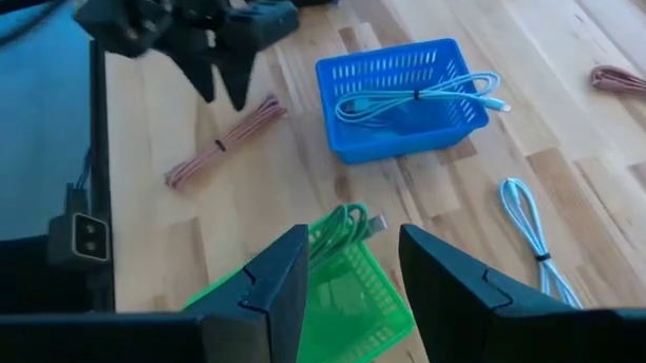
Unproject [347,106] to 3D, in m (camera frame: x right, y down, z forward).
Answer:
(0.029, -0.088, 0.400)

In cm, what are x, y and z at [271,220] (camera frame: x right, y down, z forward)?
(-5.4, 4.1, 36.5)

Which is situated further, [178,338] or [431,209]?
[431,209]

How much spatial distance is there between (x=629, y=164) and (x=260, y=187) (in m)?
0.396

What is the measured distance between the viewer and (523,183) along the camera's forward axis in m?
0.356

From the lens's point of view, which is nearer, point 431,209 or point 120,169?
point 431,209

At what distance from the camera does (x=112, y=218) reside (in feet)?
1.250

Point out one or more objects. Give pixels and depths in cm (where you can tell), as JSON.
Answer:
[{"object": "pink cable", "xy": [223, 146]}, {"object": "green cable", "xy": [341, 226]}, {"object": "blue basket", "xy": [404, 98], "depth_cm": 36.6}]

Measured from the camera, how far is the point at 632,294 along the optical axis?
1.009 ft

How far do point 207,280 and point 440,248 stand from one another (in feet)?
1.020

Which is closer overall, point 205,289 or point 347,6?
point 205,289

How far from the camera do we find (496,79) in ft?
1.105

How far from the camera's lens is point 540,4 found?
45.3 centimetres

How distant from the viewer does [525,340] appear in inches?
1.93

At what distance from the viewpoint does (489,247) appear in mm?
335

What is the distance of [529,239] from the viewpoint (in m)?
0.327

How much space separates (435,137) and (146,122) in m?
0.348

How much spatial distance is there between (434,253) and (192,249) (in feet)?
1.075
